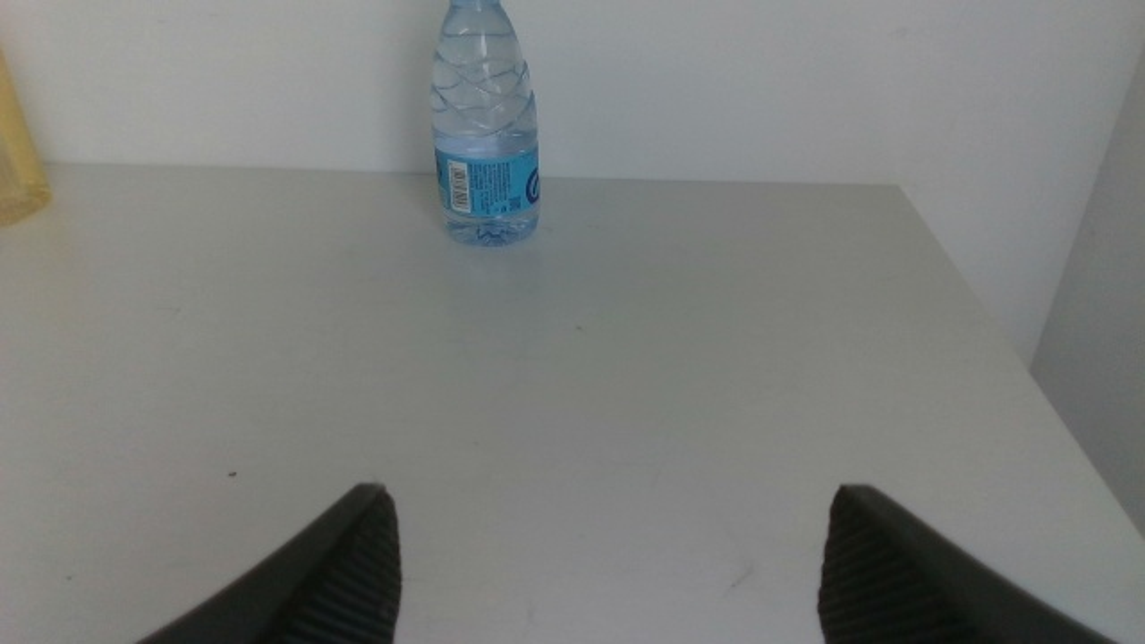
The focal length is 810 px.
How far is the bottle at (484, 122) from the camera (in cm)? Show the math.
Actual size ≈ 6.3 cm
Endpoints: (433, 126), (535, 119)
Size in the image = √((535 - 433)² + (126 - 119)²) = 102 px
Depth = focal length · actual size / size in the image = 810 · 6.3 / 102 = 50.0 cm
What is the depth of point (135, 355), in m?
0.428
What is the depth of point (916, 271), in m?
0.512
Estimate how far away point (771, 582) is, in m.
0.296
